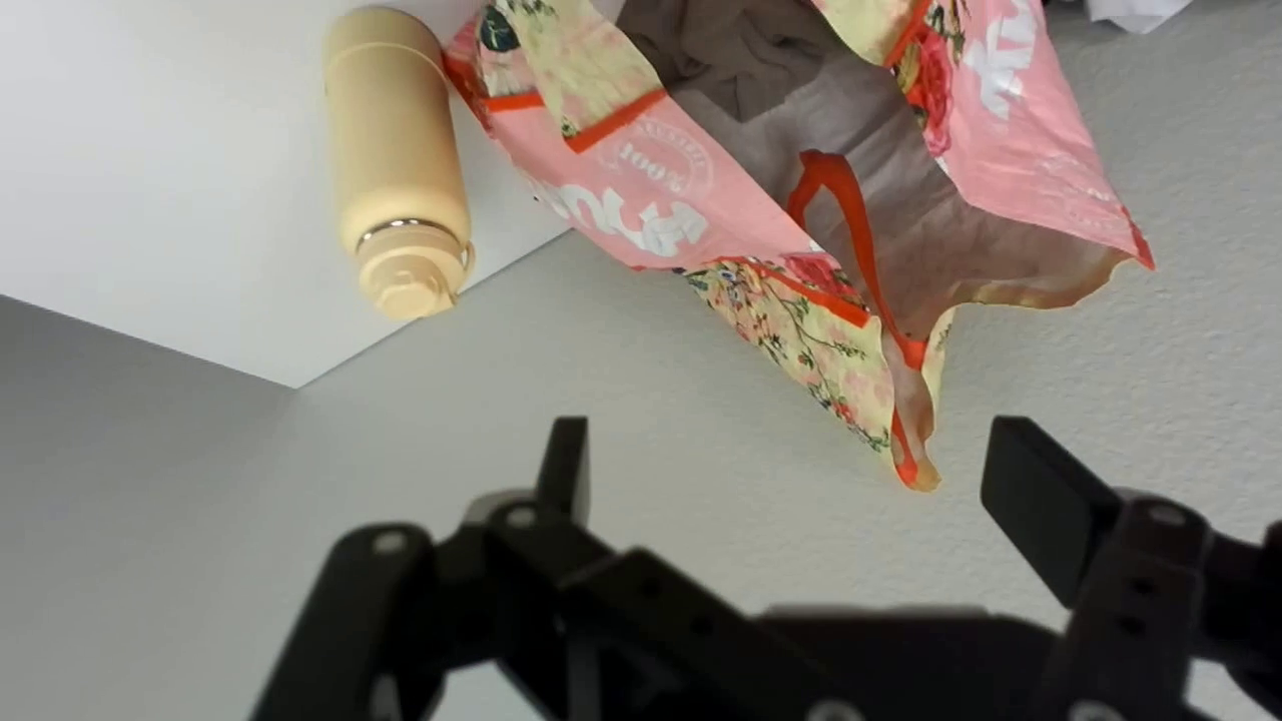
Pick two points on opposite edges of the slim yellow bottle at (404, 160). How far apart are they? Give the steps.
Physical size ≈ 8.8 cm
Edge pixels: (333, 171), (457, 152)
Size in pixels = √((457 - 333)² + (171 - 152)²) = 125 px
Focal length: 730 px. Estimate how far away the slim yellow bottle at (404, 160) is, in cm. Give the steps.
Depth = focal length × physical size / size in pixels = 730 × 8.8 / 125 = 51.4 cm
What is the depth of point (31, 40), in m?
0.530
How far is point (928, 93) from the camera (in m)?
0.350
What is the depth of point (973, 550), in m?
0.551
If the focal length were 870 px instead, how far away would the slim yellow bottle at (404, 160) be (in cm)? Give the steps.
Depth = focal length × physical size / size in pixels = 870 × 8.8 / 125 = 61.2 cm
